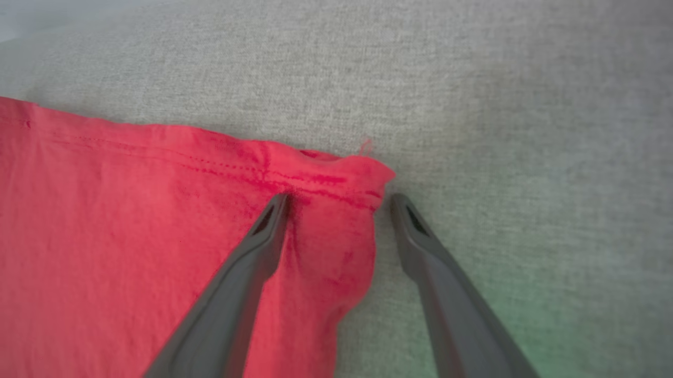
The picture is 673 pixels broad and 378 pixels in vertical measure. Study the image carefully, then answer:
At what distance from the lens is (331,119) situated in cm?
10.8

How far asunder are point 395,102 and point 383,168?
0.093 feet

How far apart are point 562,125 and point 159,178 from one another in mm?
172

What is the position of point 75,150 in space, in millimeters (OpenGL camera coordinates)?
(-152, 21, -143)

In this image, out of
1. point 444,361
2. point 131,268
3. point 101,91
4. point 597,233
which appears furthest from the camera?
point 101,91

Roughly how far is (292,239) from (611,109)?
12.5 centimetres

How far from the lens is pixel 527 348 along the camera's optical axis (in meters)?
0.086

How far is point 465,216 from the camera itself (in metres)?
0.093

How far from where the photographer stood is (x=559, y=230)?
3.38 inches

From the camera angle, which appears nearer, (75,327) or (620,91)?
(620,91)

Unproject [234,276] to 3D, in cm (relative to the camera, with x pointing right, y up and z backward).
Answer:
(-2.8, -2.5, -7.0)

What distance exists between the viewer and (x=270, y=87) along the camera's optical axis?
11.7 centimetres

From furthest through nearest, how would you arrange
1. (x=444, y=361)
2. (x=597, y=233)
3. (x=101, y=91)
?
(x=101, y=91)
(x=597, y=233)
(x=444, y=361)

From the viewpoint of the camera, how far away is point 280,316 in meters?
0.103

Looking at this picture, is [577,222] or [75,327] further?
[75,327]

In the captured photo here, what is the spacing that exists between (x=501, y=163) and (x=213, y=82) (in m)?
0.132

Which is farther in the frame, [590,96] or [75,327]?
[75,327]

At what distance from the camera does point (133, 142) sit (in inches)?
5.16

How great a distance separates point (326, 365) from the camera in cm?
9.6

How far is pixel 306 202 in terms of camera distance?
0.104 m

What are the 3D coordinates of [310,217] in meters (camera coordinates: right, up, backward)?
(-0.010, -0.013, -0.102)

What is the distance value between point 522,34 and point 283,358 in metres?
0.157

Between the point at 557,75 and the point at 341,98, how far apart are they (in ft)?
0.263
